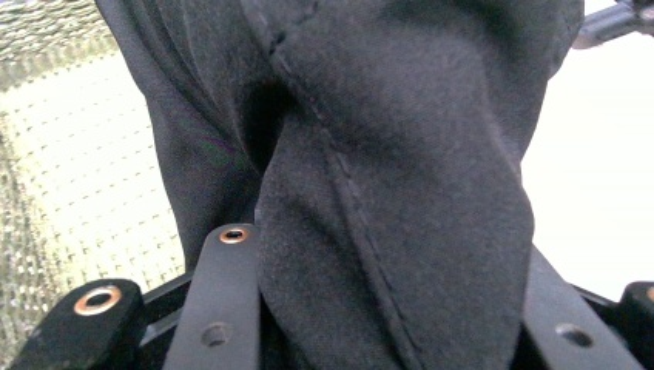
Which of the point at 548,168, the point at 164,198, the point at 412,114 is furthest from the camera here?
the point at 548,168

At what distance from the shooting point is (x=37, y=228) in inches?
11.84

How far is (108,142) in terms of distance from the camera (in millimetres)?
334

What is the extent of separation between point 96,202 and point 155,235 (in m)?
0.07

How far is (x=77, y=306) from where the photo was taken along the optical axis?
0.06 meters

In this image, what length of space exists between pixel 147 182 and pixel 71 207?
69 millimetres

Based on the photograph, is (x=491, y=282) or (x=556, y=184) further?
(x=556, y=184)

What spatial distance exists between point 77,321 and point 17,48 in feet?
1.43

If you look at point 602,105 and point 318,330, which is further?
point 602,105

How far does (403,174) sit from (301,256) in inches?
0.93

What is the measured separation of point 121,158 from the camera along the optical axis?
0.33 meters

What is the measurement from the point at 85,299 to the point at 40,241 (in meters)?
0.31

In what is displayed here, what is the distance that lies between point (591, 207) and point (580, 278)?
0.268 ft

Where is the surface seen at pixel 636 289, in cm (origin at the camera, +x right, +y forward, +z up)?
(6.5, 7.0, -2.2)

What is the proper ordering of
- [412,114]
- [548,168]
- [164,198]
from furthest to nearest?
[548,168], [164,198], [412,114]

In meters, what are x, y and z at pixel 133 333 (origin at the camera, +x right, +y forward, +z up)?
(-0.037, 0.064, -0.029)

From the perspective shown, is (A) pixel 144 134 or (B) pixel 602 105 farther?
(B) pixel 602 105

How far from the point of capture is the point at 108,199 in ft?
1.03

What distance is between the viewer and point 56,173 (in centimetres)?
31.9

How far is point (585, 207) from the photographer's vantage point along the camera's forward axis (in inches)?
14.25

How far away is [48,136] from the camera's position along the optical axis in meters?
0.33

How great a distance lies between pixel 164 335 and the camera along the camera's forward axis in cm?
6.9

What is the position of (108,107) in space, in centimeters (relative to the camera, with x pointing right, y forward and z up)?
(-22.8, 34.8, 8.2)
